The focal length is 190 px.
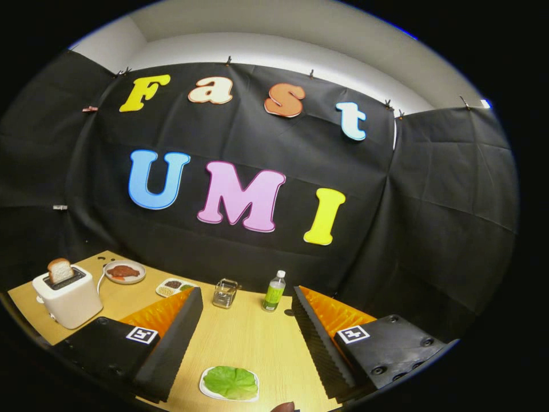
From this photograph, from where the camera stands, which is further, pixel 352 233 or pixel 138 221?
pixel 352 233

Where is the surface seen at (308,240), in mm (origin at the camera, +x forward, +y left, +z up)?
(876, -166, -184)

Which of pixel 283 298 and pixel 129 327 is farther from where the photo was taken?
pixel 283 298

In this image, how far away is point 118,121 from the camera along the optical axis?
66.4 cm

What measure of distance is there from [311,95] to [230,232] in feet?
3.011

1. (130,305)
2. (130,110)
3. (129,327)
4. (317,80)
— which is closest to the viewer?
(129,327)

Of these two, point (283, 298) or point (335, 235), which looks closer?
point (283, 298)

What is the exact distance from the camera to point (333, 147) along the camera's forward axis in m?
0.868

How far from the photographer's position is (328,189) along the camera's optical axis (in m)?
0.875

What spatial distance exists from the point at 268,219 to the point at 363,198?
1.695 ft

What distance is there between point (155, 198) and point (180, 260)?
0.362m

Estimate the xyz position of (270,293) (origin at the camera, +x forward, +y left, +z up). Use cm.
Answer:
(62.6, 0.8, -36.9)

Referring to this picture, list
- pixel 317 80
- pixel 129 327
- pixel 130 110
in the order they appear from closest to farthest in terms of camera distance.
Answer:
1. pixel 129 327
2. pixel 130 110
3. pixel 317 80

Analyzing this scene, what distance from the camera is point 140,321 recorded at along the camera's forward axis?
0.067m

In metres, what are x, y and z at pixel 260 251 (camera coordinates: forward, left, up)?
(0.839, 0.062, -0.240)

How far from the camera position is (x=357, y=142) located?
2.911 ft

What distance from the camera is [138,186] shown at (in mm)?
725

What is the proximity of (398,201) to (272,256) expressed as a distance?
0.752 metres

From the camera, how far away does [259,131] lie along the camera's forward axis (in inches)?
31.57

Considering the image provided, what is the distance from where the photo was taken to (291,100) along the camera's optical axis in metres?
0.823

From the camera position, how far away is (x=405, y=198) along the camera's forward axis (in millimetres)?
822

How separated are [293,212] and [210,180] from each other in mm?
405

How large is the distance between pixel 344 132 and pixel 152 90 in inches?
43.18
